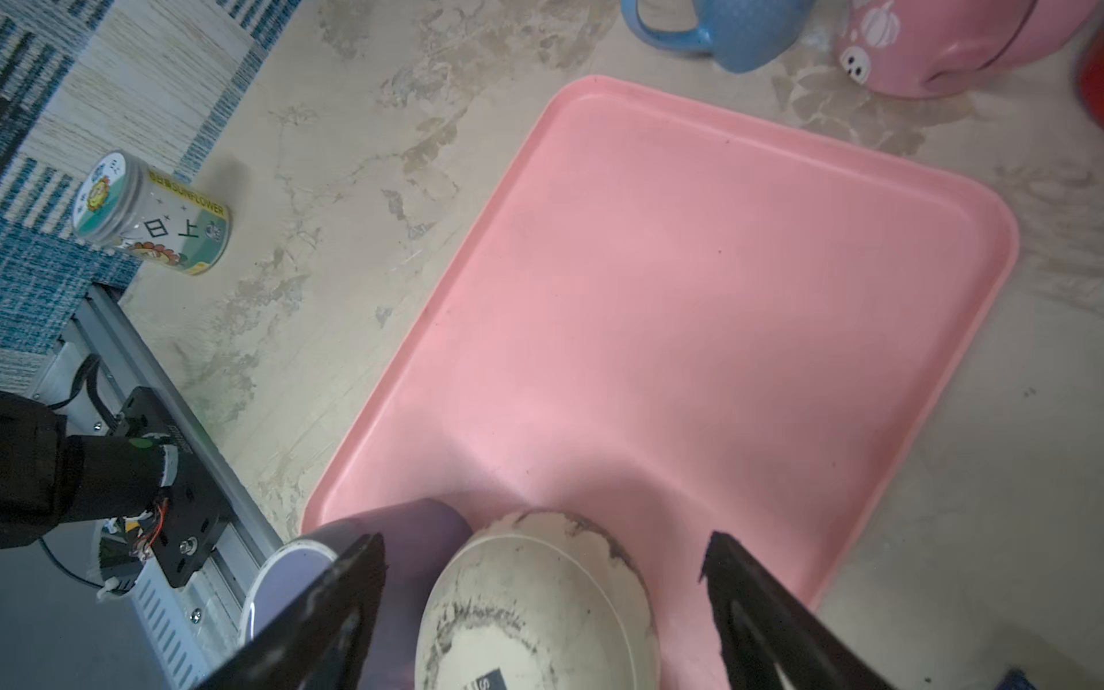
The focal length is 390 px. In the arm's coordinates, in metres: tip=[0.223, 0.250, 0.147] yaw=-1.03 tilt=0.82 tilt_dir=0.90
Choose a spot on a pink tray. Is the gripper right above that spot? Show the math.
Pink tray: pixel (680, 353)
Where the gripper would land: (626, 506)
Error right in the image ≈ 0.036 m
Error up in the image ≈ 0.078 m
Image right, in the arm's axes = (cos(yaw), sin(yaw)) = (cos(-1.03), sin(-1.03)) = (0.515, -0.857)
Image up, in the arm's axes = (-sin(yaw), cos(yaw)) = (0.857, 0.515)
Move = error right × image right + error up × image up = 0.036 × (0.515, -0.857) + 0.078 × (0.857, 0.515) = (0.085, 0.009) m
New position = tip + move = (0.223, 0.250) + (0.085, 0.009) = (0.308, 0.259) m
Length of the move = √(0.085² + 0.009²) = 0.085 m
Lined up (within 0.02 m)? 0.085 ≥ 0.02, so no
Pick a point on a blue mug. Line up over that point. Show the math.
Blue mug: pixel (745, 32)
Where the gripper would land: (626, 506)
Error right in the image ≈ 0.089 m
Error up in the image ≈ 0.239 m
Image right, in the arm's axes = (cos(yaw), sin(yaw)) = (cos(-1.03), sin(-1.03)) = (0.515, -0.857)
Image up, in the arm's axes = (-sin(yaw), cos(yaw)) = (0.857, 0.515)
Move = error right × image right + error up × image up = 0.089 × (0.515, -0.857) + 0.239 × (0.857, 0.515) = (0.251, 0.047) m
New position = tip + move = (0.223, 0.250) + (0.251, 0.047) = (0.474, 0.297) m
Length of the move = √(0.251² + 0.047²) = 0.255 m
Already lined up (within 0.02 m)? 0.255 ≥ 0.02, so no
